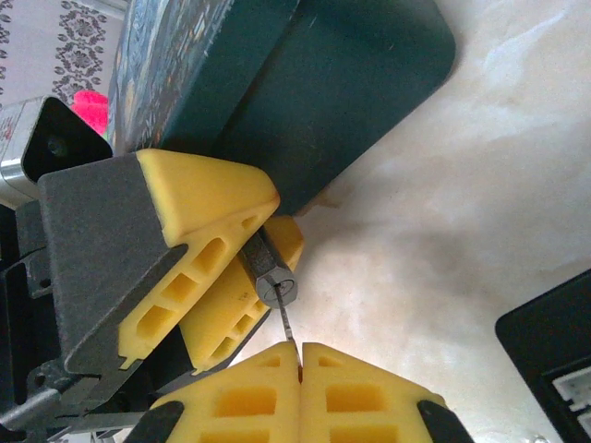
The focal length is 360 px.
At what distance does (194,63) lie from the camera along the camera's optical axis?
9.0 cm

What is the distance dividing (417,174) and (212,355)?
0.316 feet

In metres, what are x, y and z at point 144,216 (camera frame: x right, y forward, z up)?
(-0.036, 0.085, 0.002)

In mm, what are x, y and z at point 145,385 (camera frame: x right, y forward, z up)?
(-51, 122, -54)

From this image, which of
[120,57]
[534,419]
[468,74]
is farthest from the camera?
[120,57]

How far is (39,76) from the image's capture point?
23.56 inches

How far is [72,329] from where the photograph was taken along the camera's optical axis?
3.10 inches

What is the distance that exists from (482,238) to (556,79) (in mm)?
46

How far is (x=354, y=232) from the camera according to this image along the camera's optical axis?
149 mm

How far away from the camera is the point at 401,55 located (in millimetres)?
105

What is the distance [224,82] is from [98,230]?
48mm

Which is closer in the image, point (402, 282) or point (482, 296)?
point (482, 296)

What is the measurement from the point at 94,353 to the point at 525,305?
9.8 cm

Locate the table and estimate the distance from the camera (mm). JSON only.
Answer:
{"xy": [443, 212], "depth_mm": 117}

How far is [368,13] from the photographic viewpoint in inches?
3.62

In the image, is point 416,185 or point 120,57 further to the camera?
point 120,57

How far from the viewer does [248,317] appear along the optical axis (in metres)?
0.133

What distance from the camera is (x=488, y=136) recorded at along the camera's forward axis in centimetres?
10.7
